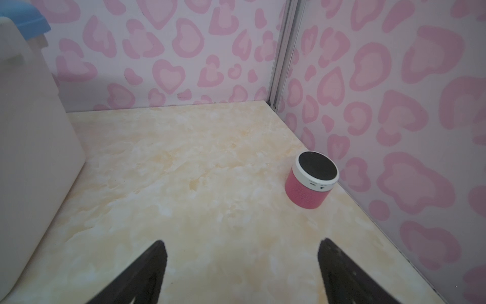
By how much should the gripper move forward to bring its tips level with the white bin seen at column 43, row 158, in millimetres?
Roughly 100 millimetres.
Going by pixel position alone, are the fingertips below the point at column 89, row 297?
No.
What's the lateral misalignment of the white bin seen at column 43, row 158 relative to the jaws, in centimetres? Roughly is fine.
It comes to 21 centimetres to the left.
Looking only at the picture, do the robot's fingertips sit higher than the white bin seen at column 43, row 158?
No.
